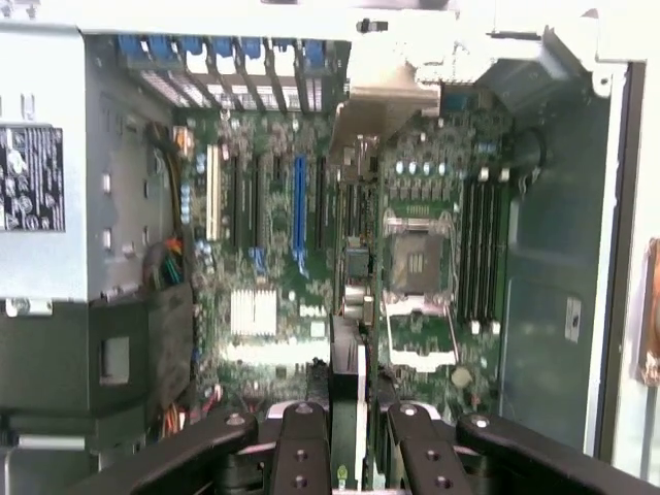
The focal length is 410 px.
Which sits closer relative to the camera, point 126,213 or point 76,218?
point 76,218

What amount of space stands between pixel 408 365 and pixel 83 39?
0.340 metres

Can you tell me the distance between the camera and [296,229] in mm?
388

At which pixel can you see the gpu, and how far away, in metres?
(349, 376), 0.127 metres

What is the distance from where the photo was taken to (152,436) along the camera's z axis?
12.22 inches

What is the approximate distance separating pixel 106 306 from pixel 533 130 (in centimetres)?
36.3

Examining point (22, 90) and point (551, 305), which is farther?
point (551, 305)

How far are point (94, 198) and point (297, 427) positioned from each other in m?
0.230

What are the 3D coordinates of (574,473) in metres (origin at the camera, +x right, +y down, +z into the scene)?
(0.048, 0.043, 0.078)

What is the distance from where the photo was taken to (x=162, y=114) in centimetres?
36.1

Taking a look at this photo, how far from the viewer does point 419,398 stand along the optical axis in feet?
1.351

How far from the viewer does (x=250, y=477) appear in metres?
0.093

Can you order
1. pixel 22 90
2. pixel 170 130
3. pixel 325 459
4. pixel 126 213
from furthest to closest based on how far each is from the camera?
pixel 170 130 → pixel 126 213 → pixel 22 90 → pixel 325 459

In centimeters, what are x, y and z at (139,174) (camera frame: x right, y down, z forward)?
(-15.2, -6.2, 32.4)

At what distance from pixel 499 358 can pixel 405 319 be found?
10.6 centimetres

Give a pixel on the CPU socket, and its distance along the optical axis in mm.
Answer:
(419, 258), 400 mm

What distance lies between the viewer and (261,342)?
40.4 cm

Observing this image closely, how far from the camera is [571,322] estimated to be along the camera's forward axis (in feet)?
0.948

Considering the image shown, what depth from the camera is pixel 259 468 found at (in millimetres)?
94
